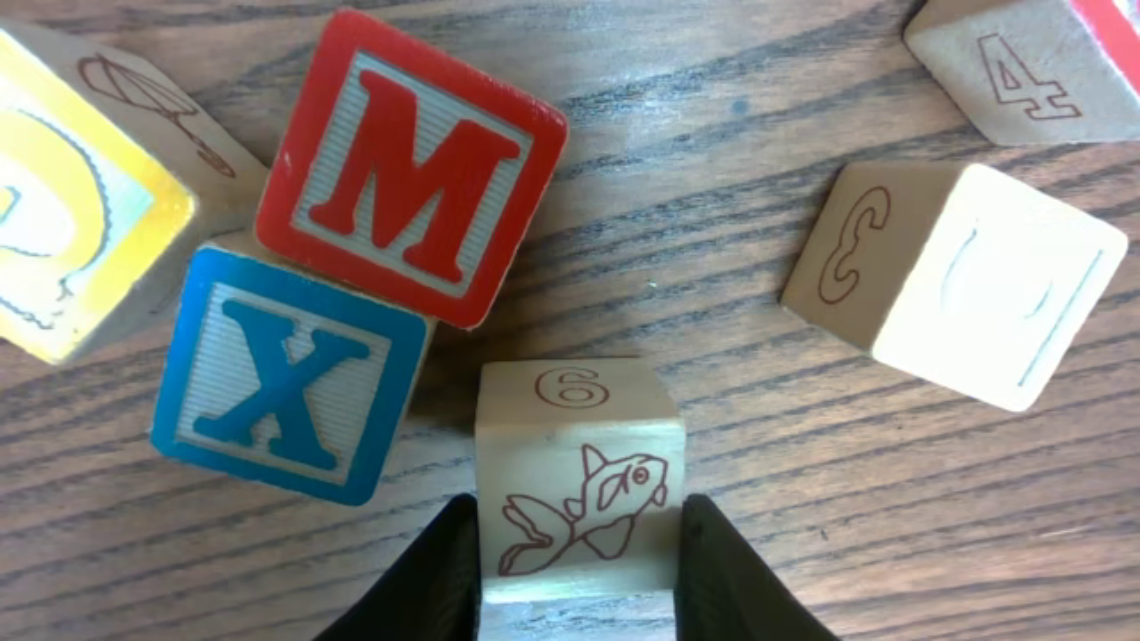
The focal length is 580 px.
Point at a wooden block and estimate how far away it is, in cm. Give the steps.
Pixel: (955, 267)
Edge pixels: (906, 371), (1002, 172)
Apparent size = √((1002 - 906)² + (371 - 172)²) = 221 px
True size ≈ 2.9 cm
Distance = focal length · true size / apparent size = 580 · 2.9 / 221 = 7.6 cm
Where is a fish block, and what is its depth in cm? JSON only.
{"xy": [129, 177], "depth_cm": 6.6}
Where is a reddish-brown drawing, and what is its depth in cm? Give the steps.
Pixel: (624, 486)
Edge pixels: (506, 518), (666, 490)
Apparent size = √((666 - 506)² + (518 - 490)²) = 162 px
True size ≈ 2.4 cm
Distance = focal length · true size / apparent size = 580 · 2.4 / 162 = 8.6 cm
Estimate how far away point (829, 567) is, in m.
0.13
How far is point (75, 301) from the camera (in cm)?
6.9
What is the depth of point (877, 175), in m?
0.09
